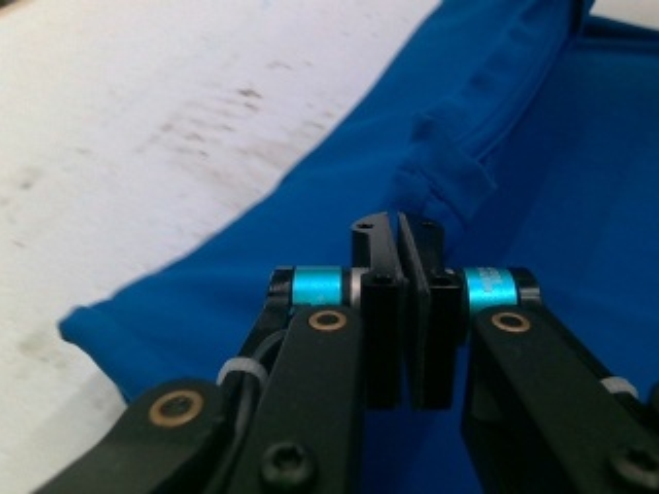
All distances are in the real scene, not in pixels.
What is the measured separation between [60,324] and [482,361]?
162 mm

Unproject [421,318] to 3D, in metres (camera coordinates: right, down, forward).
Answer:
(0.017, 0.013, 0.083)

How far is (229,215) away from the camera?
0.678ft

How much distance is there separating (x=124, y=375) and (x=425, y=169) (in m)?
0.120

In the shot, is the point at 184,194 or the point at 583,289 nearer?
the point at 583,289

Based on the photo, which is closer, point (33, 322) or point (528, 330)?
point (528, 330)

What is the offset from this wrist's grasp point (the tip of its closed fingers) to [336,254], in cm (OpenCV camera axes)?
(-1.3, 0.1, 6.7)

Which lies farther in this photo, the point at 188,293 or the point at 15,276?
the point at 15,276

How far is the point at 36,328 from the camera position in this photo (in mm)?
181

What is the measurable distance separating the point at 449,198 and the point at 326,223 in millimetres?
58

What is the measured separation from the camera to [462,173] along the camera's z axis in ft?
0.499

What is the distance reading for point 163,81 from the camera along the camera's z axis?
288 mm

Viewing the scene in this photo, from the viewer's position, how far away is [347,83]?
263 mm

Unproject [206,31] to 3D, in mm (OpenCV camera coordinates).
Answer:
(-88, -155, 325)

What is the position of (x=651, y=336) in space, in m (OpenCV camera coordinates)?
(0.107, 0.030, 0.141)

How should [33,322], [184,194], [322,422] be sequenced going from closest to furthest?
[322,422], [33,322], [184,194]

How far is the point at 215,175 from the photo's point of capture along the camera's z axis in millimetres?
225

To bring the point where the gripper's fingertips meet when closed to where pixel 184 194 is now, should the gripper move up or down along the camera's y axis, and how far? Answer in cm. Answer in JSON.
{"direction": "up", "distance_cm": 2.7}

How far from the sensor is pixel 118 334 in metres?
0.165

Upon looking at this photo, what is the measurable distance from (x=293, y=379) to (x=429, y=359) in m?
0.033

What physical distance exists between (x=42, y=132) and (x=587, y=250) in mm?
292

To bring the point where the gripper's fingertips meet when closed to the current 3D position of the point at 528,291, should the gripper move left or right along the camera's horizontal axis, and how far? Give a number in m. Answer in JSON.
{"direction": "right", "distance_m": 0.022}

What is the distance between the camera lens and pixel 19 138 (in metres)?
0.265

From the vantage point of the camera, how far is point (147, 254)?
0.198m

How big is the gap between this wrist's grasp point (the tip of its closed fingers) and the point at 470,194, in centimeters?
5.7

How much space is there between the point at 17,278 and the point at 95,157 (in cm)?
7.8

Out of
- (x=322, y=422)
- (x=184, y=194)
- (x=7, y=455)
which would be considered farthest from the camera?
(x=184, y=194)
